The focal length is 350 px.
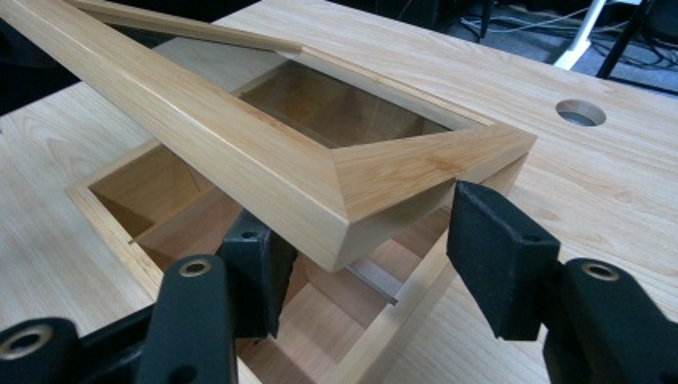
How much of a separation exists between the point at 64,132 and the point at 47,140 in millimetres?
19

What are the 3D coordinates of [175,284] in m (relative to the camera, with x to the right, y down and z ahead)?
(-0.028, 0.016, 0.060)

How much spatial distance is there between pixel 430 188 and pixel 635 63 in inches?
79.69

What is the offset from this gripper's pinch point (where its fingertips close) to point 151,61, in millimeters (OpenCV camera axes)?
(-73, -51, 6)

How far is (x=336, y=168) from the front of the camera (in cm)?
8.2

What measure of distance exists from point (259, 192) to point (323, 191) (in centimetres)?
1.5

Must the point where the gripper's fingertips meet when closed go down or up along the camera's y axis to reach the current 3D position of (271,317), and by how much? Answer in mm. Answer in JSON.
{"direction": "down", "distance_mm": 20}

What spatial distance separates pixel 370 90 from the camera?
0.298 meters

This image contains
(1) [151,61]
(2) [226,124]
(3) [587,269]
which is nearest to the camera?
(3) [587,269]

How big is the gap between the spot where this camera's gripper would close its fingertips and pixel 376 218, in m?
0.039

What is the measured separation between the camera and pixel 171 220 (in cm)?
21.8

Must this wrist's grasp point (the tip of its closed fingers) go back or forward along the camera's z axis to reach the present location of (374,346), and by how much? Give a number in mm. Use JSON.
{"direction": "forward", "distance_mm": 48}

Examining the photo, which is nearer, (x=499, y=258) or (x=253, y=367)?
(x=499, y=258)

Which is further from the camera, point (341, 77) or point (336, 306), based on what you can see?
point (341, 77)

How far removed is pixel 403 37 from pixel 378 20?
0.237ft

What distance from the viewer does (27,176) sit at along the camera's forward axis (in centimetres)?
35.5

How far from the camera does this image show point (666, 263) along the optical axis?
260 mm

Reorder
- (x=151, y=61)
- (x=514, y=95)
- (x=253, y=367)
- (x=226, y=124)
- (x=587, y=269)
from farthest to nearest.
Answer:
1. (x=514, y=95)
2. (x=253, y=367)
3. (x=151, y=61)
4. (x=226, y=124)
5. (x=587, y=269)

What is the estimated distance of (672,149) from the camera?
0.339m

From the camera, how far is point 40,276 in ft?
0.910

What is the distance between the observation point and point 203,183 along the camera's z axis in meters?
0.311

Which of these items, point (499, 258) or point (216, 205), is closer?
point (499, 258)

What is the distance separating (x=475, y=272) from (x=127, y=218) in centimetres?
27.2

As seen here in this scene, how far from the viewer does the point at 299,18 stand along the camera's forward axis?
577 mm

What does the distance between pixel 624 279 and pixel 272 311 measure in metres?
0.068

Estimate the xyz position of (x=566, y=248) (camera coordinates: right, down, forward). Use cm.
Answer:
(18.0, 4.5, 27.2)

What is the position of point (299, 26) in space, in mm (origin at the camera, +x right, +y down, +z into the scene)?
(-62, -266, 559)
